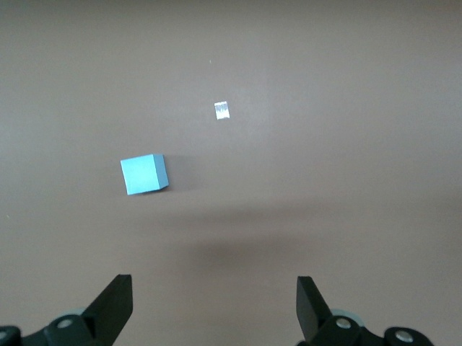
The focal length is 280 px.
Q1. Does the blue block located at (145, 174) span less than 10 cm in width?
(a) Yes (b) No
A1. a

Q2. Looking at this image, is the blue block located at (145, 174) placed to the right or the left of the small pale scrap located at (222, 109)?
(a) right (b) left
A2. b

Q3. Judging by the image, which way, down or up, should the blue block located at (145, 174) go to reach the small pale scrap located at (222, 109)?
(a) up (b) down
A3. a

